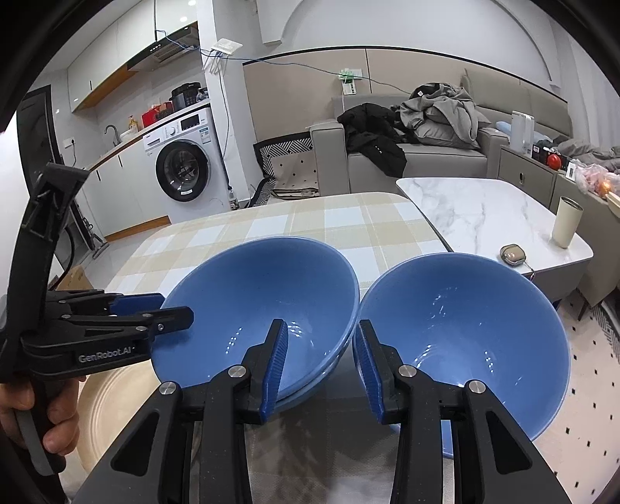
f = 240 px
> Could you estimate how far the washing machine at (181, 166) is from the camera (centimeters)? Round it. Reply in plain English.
In this image, the depth of the washing machine at (181, 166) is roughly 165 cm.
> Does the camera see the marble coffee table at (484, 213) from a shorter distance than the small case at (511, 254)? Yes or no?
No.
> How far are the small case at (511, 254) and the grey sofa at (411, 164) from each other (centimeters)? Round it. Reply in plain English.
The segment joining the small case at (511, 254) and the grey sofa at (411, 164) has a length of 117 cm.
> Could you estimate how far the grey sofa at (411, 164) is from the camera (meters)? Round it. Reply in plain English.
The distance between the lens and the grey sofa at (411, 164) is 1.38 m.
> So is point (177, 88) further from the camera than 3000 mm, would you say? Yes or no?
No.
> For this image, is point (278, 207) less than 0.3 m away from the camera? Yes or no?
No.
